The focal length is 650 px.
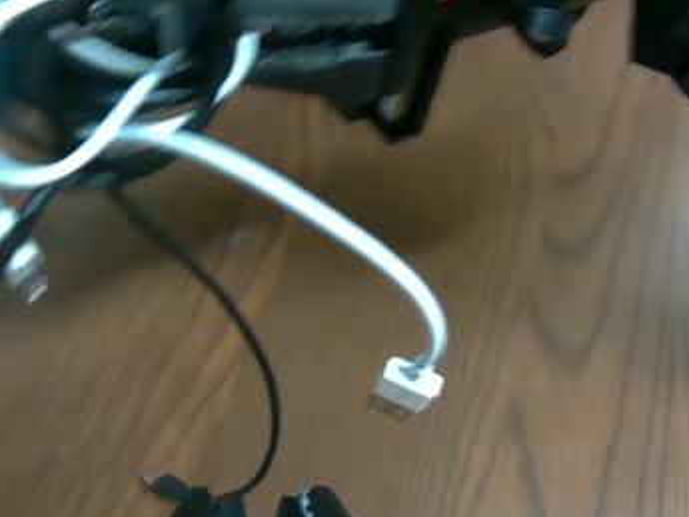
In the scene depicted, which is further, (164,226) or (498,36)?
(498,36)

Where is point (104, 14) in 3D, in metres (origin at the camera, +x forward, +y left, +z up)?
(0.158, 0.060, 0.061)

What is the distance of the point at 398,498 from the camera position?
0.392 m

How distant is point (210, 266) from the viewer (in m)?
0.495

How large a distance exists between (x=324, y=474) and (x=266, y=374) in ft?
0.262

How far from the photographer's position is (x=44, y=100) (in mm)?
156

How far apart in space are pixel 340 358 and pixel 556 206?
224mm

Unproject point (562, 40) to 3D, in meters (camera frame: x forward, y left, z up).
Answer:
(0.233, -0.072, 0.073)

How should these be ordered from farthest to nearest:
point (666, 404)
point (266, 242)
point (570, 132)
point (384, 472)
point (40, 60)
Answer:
point (570, 132) → point (266, 242) → point (666, 404) → point (384, 472) → point (40, 60)

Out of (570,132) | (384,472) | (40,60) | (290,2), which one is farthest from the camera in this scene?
(570,132)

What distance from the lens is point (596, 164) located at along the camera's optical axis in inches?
22.69

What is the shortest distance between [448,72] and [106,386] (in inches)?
17.08

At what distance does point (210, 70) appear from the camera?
0.171 metres

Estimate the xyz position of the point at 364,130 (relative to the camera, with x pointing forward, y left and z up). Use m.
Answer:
(0.596, -0.015, 0.114)

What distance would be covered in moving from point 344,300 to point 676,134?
1.101 feet

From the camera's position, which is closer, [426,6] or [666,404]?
[426,6]

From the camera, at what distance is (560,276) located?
50.1 cm

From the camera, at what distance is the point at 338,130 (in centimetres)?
59.5

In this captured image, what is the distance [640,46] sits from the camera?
25.3cm

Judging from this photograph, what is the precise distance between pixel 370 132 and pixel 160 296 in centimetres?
24.3

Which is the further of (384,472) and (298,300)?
(298,300)

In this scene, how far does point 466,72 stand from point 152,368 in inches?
16.31

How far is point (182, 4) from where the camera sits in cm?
16.3
